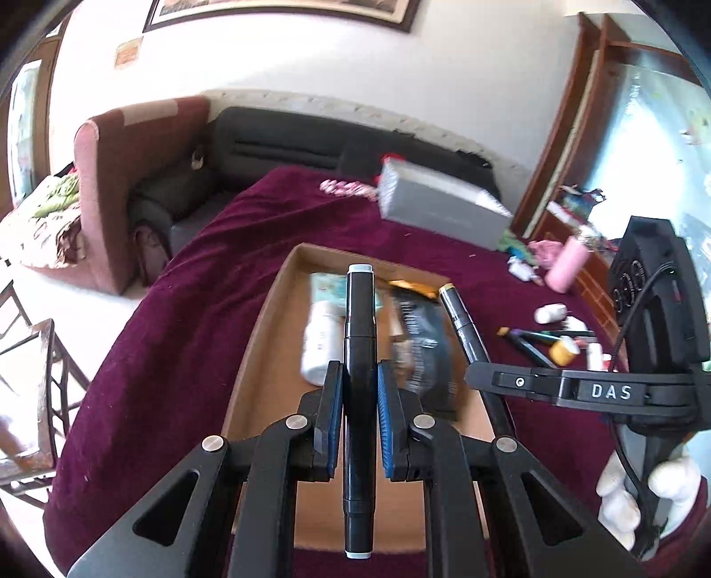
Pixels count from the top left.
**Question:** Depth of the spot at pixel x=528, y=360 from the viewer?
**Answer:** approximately 32.2 centimeters

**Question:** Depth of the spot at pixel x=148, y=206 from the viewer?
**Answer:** approximately 87.2 centimeters

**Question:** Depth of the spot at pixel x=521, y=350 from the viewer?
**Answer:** approximately 33.0 centimeters

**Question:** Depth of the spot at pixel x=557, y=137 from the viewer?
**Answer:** approximately 115.3 centimeters

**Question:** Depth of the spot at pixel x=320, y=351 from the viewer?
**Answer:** approximately 20.7 centimeters

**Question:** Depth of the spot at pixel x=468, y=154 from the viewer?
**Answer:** approximately 146.5 centimeters

